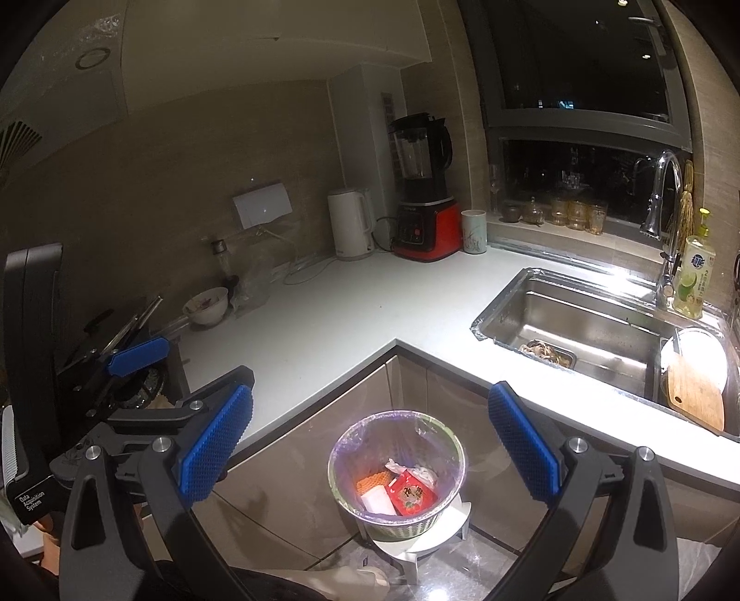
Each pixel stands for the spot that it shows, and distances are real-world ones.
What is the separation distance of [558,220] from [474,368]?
2.327ft

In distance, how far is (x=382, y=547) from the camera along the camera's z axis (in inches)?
20.54

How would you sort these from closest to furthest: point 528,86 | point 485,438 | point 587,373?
point 485,438, point 587,373, point 528,86

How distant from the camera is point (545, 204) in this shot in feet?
2.684

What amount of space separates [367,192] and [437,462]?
2.671 ft

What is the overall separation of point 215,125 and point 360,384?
0.879m

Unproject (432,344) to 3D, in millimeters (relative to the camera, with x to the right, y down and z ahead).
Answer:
(125, 78, 550)

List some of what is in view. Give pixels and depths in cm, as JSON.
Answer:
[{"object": "trash bin", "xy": [397, 467], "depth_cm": 62.6}]

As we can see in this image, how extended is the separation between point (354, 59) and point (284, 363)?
0.952m

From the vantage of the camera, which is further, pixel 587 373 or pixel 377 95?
pixel 377 95

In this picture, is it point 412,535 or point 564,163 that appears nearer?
point 412,535

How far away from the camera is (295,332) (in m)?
0.669

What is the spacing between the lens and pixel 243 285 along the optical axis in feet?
2.637

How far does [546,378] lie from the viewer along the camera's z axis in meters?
0.409

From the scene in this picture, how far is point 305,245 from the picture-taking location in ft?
3.424

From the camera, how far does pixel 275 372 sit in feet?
1.791

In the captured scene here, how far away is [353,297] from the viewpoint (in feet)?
2.547

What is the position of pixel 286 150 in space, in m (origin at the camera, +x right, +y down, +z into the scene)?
(-0.290, -0.543, 0.871)
